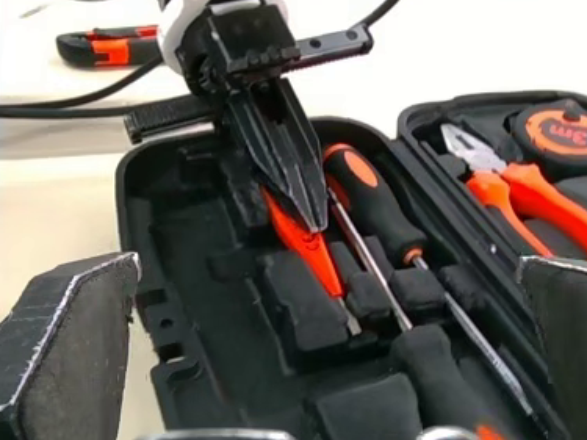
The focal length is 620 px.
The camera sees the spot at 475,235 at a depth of 11 in.
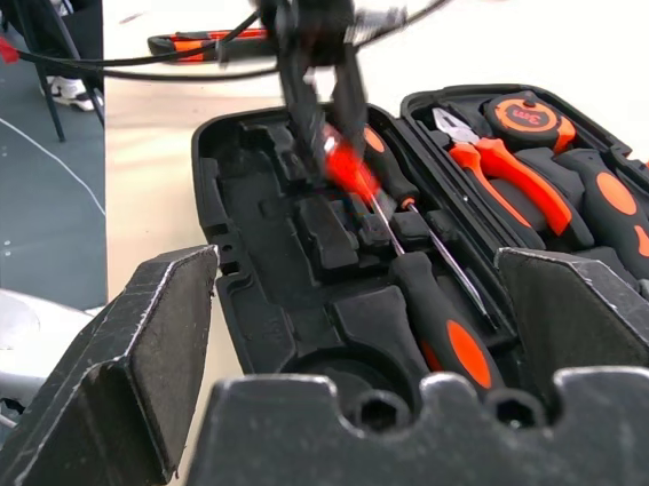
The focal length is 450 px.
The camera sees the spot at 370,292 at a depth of 9 in.
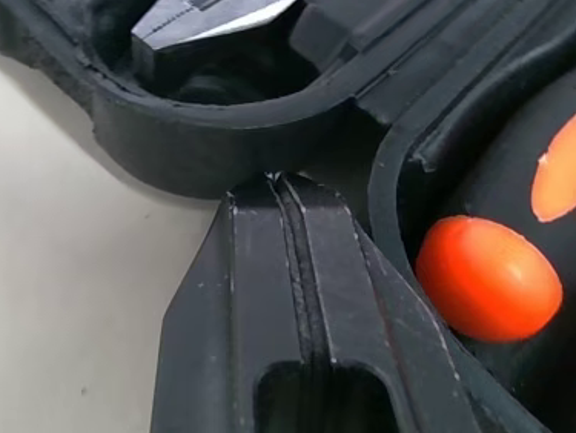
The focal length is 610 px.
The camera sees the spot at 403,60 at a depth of 4 in.
